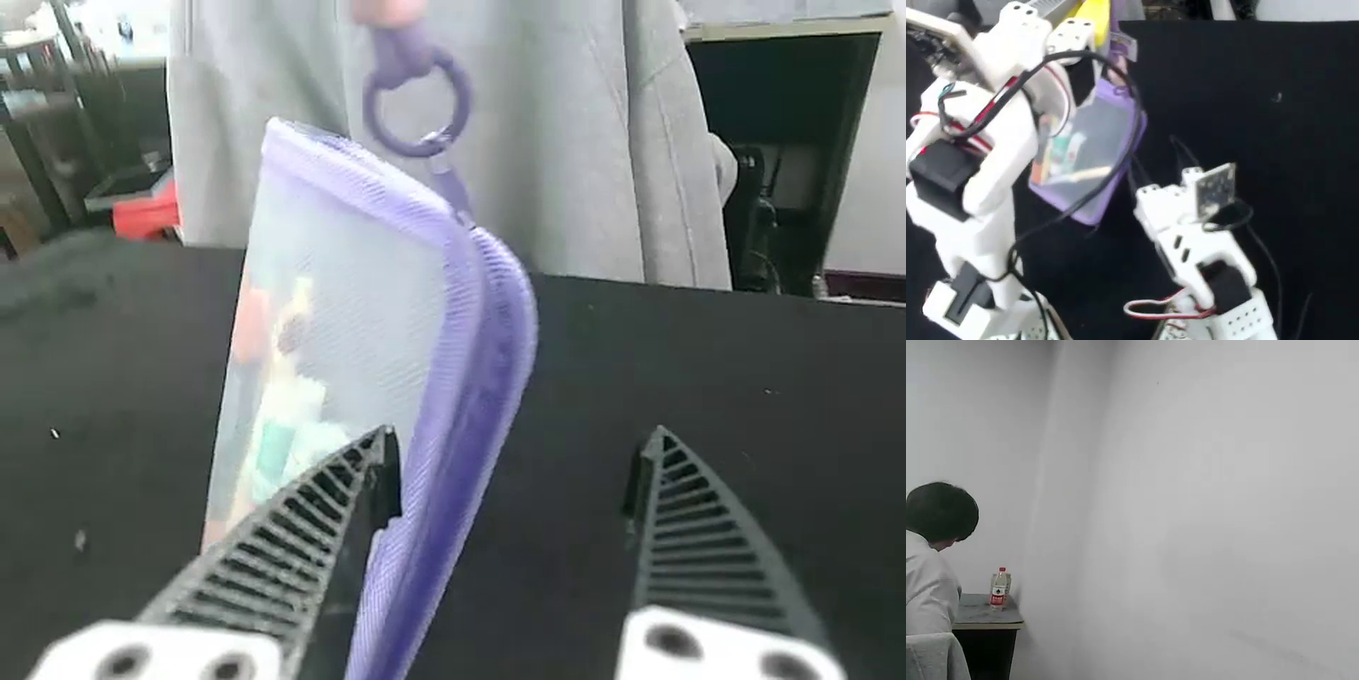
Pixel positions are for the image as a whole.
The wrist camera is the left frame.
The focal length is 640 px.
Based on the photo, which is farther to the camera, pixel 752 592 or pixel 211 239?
pixel 211 239

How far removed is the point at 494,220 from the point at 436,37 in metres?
0.173

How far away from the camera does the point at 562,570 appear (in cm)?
27.8

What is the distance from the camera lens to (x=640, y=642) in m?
0.074

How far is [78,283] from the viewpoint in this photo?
54.4 cm

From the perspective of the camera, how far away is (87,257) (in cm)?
58.8

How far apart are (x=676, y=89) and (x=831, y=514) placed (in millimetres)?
416

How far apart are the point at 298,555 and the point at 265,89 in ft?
2.208

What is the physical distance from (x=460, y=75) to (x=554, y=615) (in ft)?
1.583

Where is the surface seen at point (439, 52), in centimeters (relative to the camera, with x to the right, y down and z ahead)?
(-2.2, -26.3, 58.3)

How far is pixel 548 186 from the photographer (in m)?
0.599

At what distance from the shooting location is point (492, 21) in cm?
55.6

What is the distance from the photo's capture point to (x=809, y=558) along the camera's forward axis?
27.1 centimetres

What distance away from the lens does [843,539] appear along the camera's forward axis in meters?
0.277

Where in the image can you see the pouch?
[341, 325]

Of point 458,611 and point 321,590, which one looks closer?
point 321,590

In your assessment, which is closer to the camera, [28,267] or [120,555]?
[120,555]

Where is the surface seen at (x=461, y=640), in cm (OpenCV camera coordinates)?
(-0.1, 12.1, 25.8)
